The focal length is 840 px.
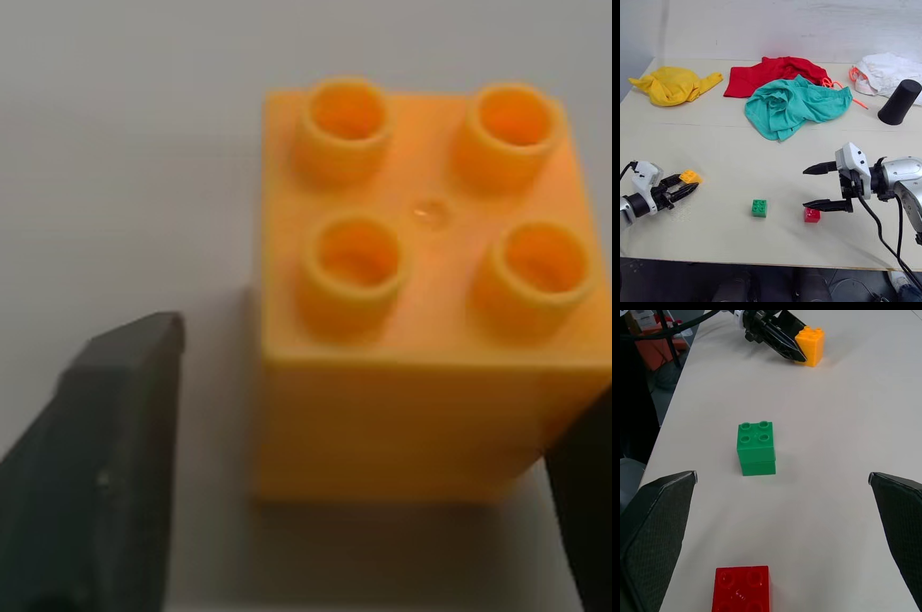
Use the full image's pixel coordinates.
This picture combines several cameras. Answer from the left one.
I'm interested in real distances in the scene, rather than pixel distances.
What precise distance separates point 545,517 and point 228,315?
4.3 cm

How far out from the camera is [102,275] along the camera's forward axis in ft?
0.342

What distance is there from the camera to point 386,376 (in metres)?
0.076

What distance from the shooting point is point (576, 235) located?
0.249 feet

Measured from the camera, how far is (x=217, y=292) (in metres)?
0.104

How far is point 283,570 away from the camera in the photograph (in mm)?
91

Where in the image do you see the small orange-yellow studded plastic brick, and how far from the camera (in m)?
(432, 296), 0.076 m

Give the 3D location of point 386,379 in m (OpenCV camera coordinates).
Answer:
(0.007, 0.007, 0.076)

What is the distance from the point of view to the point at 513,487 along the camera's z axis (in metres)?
0.093

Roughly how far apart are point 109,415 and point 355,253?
0.085 feet

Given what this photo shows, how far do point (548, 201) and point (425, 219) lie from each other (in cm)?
1.3

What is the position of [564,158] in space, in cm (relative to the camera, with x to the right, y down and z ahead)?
(2.6, -1.5, 8.7)

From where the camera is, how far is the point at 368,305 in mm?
71

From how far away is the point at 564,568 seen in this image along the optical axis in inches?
3.68

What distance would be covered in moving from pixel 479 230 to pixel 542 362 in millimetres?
14
